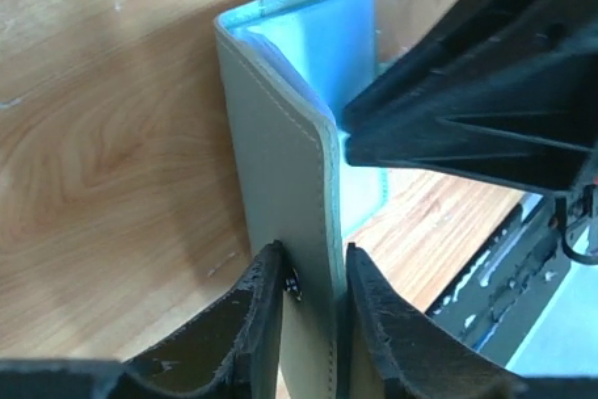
### How far do the fingertips need to slide left or right to match up with the card holder at <295, 38> in cm? Just the number. Count right as positive.
-0.7

### So how far away from us is the card holder at <295, 38> in this picture in cm? Just the number.
19.3

